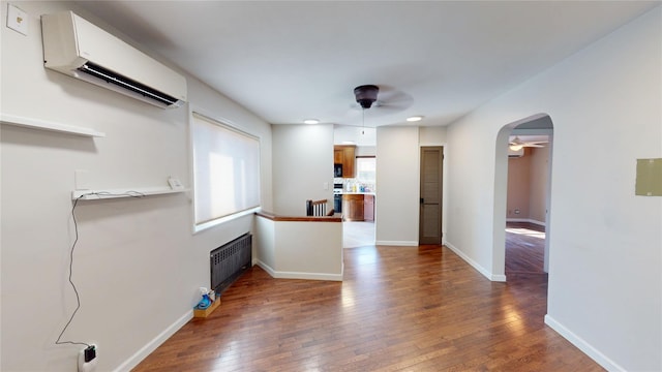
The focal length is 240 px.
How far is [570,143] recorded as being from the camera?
203 cm

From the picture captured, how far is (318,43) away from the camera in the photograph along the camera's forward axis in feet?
5.80

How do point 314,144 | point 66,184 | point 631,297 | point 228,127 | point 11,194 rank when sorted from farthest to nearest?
point 314,144
point 228,127
point 631,297
point 66,184
point 11,194

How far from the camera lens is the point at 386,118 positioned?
4059 millimetres

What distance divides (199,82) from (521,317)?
3989 millimetres

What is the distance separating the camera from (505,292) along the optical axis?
2887mm

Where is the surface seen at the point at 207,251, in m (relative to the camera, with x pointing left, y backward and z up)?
(1.34, -2.63, -0.71)

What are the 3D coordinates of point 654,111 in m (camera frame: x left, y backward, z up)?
(-1.98, -1.48, 0.46)

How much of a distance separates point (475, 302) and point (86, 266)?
3.40 metres

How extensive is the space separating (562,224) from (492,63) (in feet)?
5.03

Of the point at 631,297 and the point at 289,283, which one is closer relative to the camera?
the point at 631,297

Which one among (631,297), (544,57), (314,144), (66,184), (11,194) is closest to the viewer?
(11,194)

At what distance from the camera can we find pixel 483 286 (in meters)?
3.05

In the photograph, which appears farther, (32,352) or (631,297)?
(631,297)

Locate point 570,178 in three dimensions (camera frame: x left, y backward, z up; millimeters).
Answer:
(-2018, -2039, 65)

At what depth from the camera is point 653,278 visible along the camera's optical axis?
1470 millimetres

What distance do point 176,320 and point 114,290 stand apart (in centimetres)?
74

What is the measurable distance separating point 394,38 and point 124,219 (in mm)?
2259

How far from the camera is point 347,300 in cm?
274

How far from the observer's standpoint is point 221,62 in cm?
207

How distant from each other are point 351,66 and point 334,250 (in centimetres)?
223

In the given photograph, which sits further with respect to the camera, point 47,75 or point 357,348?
point 357,348

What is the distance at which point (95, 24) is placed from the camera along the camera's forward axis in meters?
1.50
